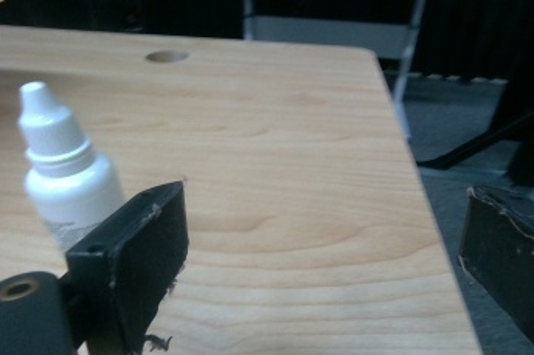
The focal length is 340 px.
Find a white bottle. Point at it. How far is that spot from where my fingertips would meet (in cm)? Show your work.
Where the fingertips would meet: pixel (316, 205), depth ≈ 11.2 cm
White bottle: pixel (73, 191), depth ≈ 12.3 cm
Forward = object depth - fingertip depth = 12.3 - 11.2 = 1.1 cm
Right of the fingertips ≈ -8.8 cm
Down from the fingertips ≈ -0.4 cm
Straight-line distance = sqrt(forward^2 + right^2 + down^2) = sqrt(1.1^2 + (-8.8)^2 + (-0.4)^2) = 8.9 cm
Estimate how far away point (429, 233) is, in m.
0.182
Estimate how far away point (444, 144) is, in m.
1.439
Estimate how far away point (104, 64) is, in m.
0.369
